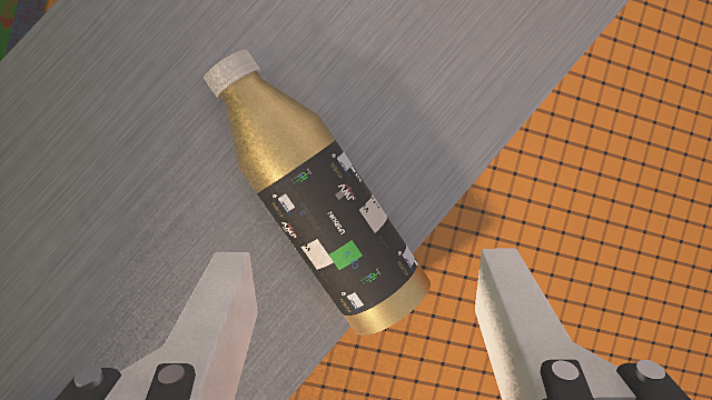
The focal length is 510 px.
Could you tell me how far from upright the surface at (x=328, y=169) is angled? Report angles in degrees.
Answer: 62
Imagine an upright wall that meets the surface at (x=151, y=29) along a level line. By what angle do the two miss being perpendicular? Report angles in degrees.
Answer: 0
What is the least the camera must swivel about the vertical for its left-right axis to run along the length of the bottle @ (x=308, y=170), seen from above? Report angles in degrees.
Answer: 56
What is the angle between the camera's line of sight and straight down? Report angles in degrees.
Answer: 10
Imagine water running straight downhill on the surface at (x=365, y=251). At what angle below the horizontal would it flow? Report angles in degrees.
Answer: 8
